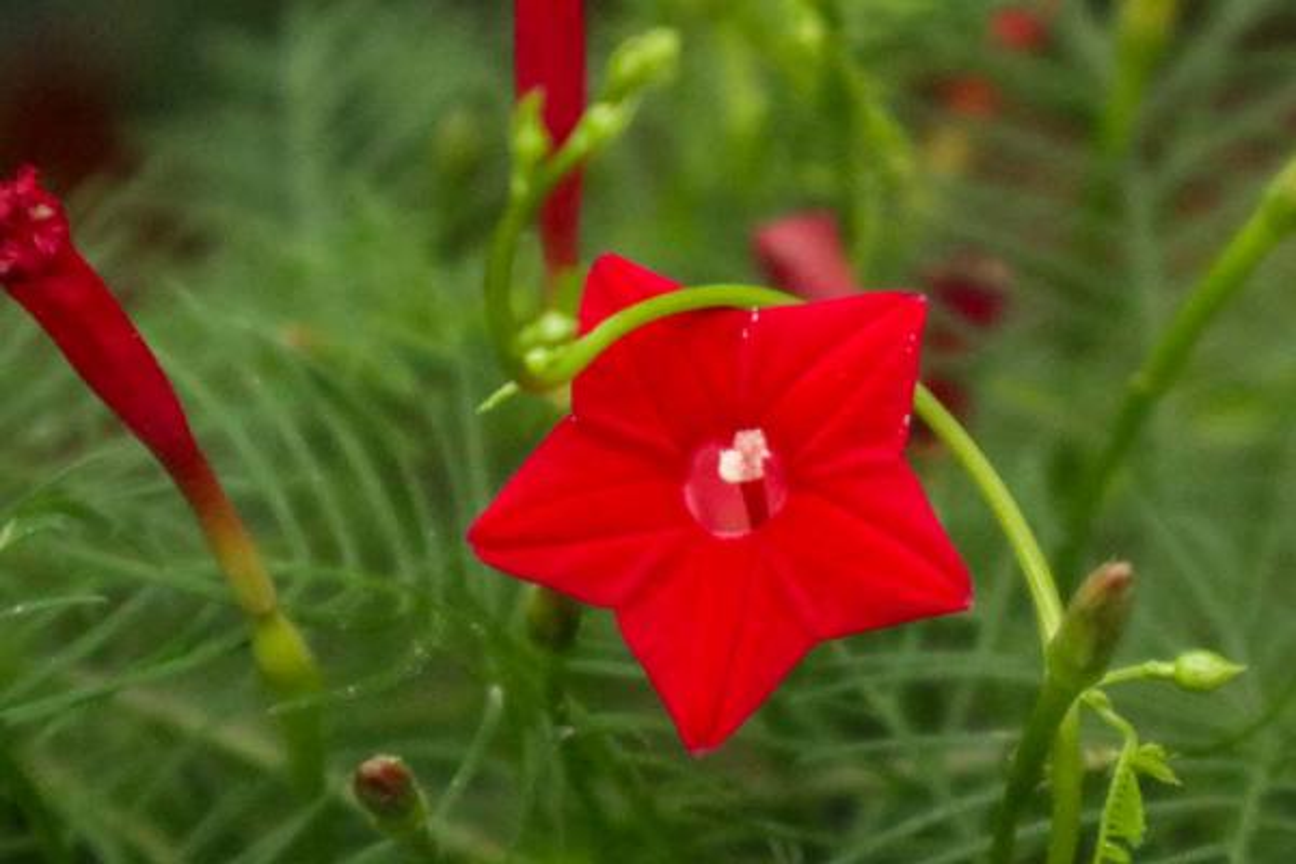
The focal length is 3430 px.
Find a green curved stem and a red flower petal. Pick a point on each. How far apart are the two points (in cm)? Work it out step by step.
Green curved stem: pixel (999, 508), depth ~ 14.9 cm
Red flower petal: pixel (657, 368), depth ~ 14.8 cm
Difference in the image plane ~ 1.6 cm
Depth difference = 14.9 - 14.8 = 0.1 cm
Straight-line distance = sqrt(difference in the image plane**2 + depth difference**2) = sqrt(1.6**2 + 0.1**2) = 1.6 cm
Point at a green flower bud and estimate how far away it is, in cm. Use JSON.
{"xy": [1091, 627], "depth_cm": 13.6}
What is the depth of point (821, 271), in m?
0.191
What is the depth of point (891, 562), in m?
0.143
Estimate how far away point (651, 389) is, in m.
0.148
